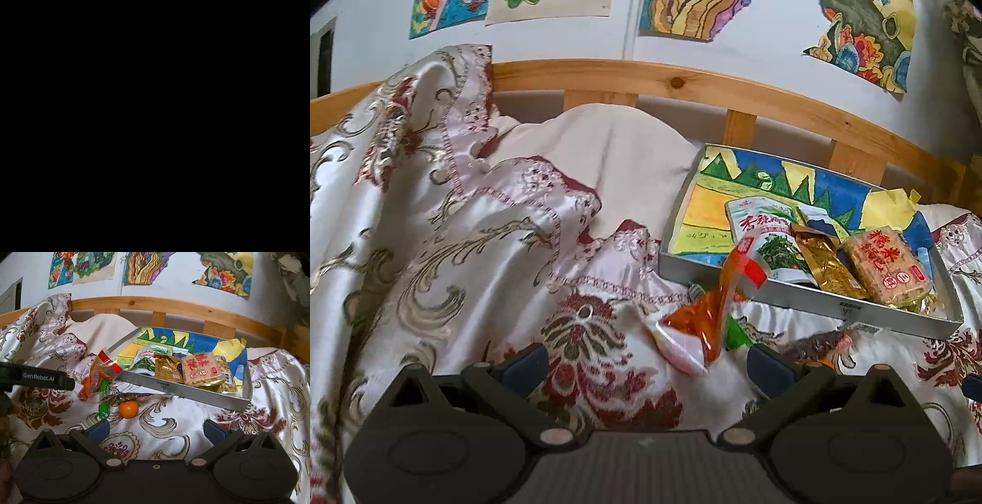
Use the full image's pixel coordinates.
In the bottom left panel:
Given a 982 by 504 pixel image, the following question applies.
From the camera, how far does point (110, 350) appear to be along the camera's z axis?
1.231 ft

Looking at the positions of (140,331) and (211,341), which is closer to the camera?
(211,341)

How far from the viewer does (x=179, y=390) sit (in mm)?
267

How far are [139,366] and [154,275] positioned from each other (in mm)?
423

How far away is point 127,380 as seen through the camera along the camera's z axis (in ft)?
1.00

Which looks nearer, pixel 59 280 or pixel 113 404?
pixel 113 404

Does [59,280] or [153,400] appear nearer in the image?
[153,400]

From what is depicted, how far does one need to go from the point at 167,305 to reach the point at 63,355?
371 millimetres

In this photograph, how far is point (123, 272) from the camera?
0.47 m

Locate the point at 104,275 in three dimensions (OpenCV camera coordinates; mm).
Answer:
(-239, -503, 484)

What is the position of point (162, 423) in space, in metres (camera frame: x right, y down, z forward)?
(0.008, 0.057, 0.218)

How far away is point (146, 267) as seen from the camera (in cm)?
44.5

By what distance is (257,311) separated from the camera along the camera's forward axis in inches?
16.62

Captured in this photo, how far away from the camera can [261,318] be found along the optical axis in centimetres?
42.9

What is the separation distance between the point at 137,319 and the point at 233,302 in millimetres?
383

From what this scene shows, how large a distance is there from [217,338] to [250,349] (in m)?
0.12

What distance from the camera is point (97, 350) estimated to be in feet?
1.33
